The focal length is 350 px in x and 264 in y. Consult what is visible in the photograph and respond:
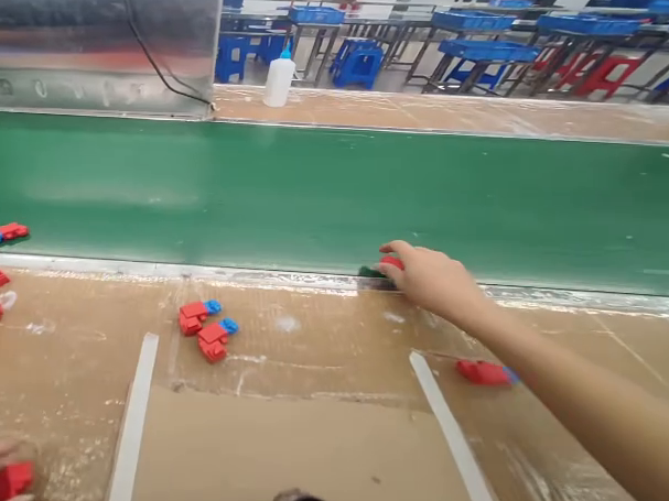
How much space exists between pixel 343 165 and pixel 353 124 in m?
0.212

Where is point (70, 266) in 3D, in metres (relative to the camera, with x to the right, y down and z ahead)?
(-0.320, 0.037, 0.375)

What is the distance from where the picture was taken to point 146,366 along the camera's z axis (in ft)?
1.083

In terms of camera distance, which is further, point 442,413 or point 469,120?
point 469,120

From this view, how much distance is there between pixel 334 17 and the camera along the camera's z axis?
2674 millimetres

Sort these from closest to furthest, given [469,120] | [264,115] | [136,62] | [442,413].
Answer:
[442,413]
[136,62]
[264,115]
[469,120]

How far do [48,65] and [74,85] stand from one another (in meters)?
0.081

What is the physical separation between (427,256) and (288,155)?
50.5 cm

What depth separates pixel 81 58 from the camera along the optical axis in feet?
1.902

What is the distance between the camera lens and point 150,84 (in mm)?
688

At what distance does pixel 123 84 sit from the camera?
672mm

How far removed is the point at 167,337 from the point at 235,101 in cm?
90.9

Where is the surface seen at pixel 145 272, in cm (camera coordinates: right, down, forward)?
(-22.6, 4.4, 40.7)

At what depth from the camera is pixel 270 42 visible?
154.36 inches

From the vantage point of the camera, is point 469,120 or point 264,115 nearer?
point 264,115

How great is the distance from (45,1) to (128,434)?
94.9 centimetres

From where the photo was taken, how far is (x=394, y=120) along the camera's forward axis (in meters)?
1.048

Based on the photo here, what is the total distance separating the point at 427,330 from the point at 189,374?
0.275 meters

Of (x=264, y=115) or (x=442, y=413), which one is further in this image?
(x=264, y=115)

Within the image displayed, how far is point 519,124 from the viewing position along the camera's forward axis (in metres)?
1.234

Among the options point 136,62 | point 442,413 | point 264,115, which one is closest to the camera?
point 442,413

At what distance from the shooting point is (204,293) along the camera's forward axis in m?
0.416

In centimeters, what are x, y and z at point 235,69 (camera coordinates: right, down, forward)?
(-85.2, -236.0, 314.2)
